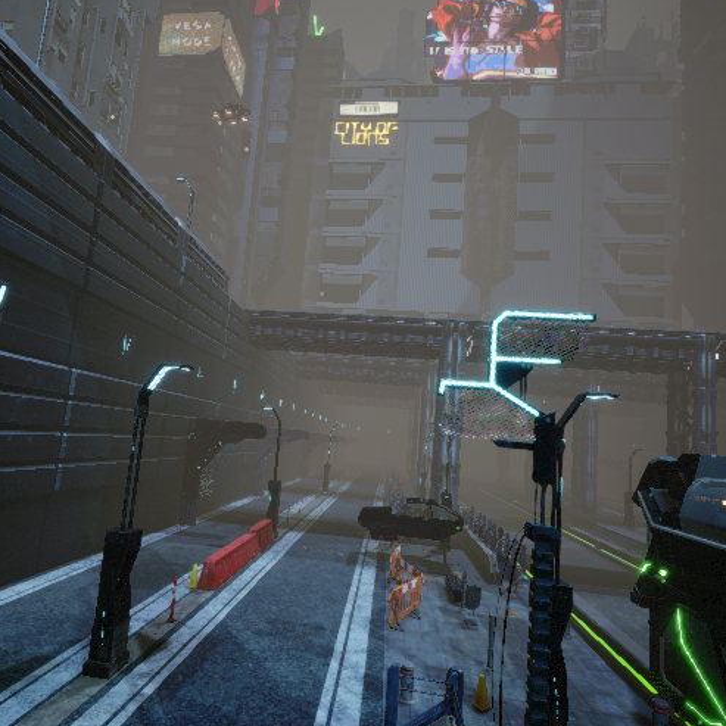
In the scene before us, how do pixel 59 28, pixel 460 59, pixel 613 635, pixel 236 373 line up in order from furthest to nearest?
pixel 460 59, pixel 59 28, pixel 236 373, pixel 613 635

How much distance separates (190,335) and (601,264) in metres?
65.4

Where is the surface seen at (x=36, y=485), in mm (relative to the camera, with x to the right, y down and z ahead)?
(-8876, 3312, 11986)

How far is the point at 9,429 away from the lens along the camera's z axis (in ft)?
37.0

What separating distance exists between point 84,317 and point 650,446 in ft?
201

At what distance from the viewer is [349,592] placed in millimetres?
13819

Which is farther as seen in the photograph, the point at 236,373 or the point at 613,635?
the point at 236,373

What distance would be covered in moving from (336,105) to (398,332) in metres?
62.1

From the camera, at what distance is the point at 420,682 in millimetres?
8941

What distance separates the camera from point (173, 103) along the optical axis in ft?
195

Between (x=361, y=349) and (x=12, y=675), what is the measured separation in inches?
938

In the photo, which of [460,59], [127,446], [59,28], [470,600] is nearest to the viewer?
[470,600]

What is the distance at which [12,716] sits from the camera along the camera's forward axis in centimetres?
646

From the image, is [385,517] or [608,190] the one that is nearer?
[385,517]

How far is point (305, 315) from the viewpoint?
98.3ft

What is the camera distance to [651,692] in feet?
37.9

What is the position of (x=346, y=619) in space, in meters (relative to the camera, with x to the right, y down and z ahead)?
(-0.44, 6.54, 11.72)

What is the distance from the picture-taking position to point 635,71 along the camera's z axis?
3079 inches

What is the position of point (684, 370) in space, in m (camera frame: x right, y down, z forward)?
(18.68, 0.50, 29.19)

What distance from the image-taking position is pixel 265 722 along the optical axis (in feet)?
23.3

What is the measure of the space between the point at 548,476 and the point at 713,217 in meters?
81.6

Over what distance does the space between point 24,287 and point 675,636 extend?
54.4 ft

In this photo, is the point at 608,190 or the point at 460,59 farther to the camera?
the point at 460,59
